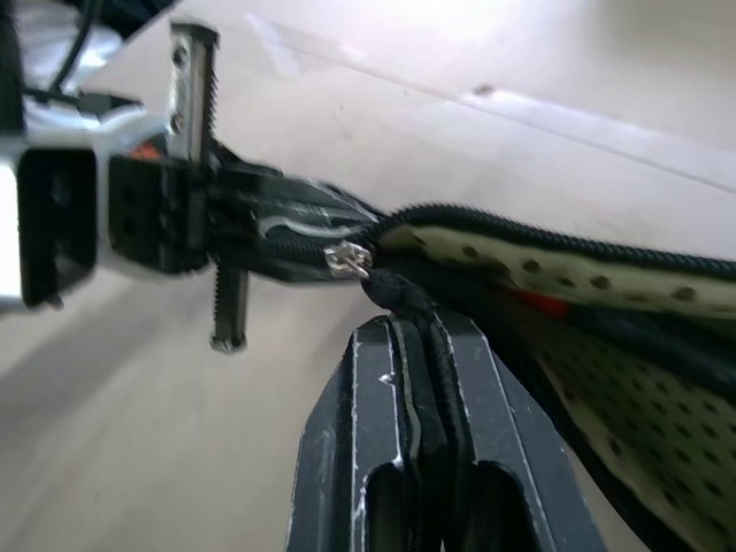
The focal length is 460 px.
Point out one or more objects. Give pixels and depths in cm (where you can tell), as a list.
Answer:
- metal zipper slider [346,260]: 12.1 cm
- black pull cord [396,296]

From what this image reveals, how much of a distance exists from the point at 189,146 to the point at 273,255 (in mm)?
49

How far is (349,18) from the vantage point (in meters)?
0.34

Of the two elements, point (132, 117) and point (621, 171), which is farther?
point (621, 171)

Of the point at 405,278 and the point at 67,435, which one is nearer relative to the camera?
the point at 405,278

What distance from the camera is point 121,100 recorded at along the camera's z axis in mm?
178

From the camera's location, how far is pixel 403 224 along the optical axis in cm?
9.6

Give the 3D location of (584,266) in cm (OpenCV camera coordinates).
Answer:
(3.9, -0.2, 8.0)

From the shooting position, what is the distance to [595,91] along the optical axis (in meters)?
0.23

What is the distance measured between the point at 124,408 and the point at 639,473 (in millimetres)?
244

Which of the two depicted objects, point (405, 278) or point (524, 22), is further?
point (524, 22)

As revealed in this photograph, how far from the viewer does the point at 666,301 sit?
3.21 inches

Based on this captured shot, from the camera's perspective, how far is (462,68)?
275mm

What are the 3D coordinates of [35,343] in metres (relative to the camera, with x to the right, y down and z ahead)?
(-0.219, 0.045, 0.299)

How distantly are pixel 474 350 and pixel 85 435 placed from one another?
25.5 centimetres

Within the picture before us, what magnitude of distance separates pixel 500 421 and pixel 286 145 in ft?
0.89

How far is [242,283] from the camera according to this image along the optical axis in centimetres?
17.3

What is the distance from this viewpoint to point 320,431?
0.208 ft
